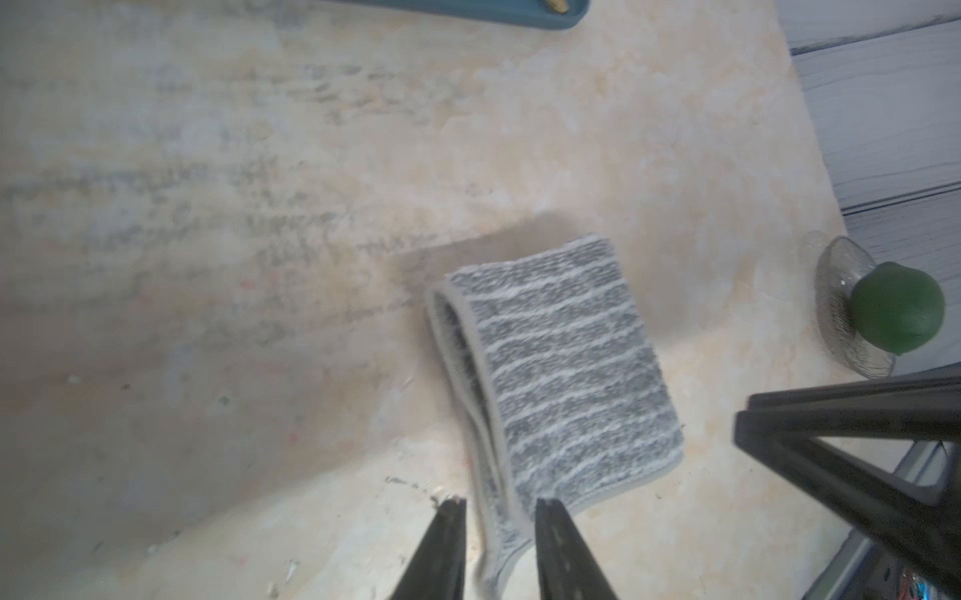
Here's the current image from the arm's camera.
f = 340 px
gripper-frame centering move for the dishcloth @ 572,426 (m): right by 0.04; down by 0.03
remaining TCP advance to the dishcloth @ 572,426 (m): 0.06
